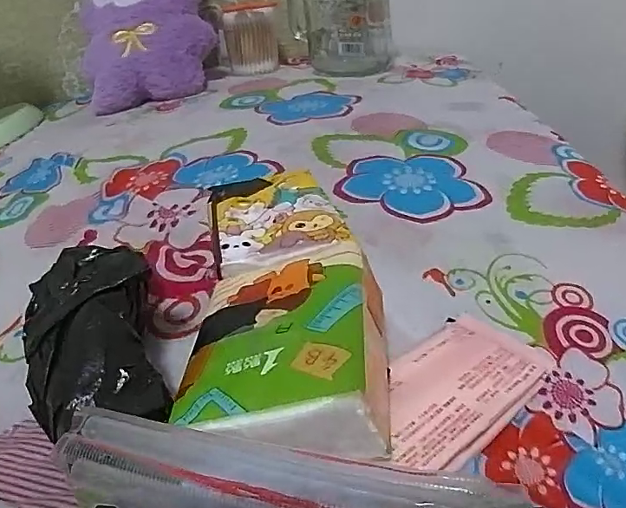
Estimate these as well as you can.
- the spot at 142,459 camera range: 4.2 inches.
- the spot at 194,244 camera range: 9.8 inches.
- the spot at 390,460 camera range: 5.0 inches.
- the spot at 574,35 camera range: 24.0 inches.
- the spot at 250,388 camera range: 4.9 inches.
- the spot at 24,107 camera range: 21.8 inches.
